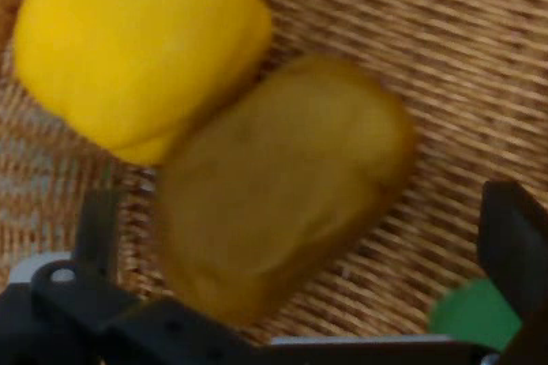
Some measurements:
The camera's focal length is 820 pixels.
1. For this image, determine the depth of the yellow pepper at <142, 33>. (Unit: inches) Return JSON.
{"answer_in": 9.2}
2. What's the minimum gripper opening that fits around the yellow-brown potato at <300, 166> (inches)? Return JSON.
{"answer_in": 2.1}
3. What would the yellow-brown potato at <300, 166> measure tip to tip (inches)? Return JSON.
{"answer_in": 3.4}
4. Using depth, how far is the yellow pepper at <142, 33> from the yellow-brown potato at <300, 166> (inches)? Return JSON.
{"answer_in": 2.3}
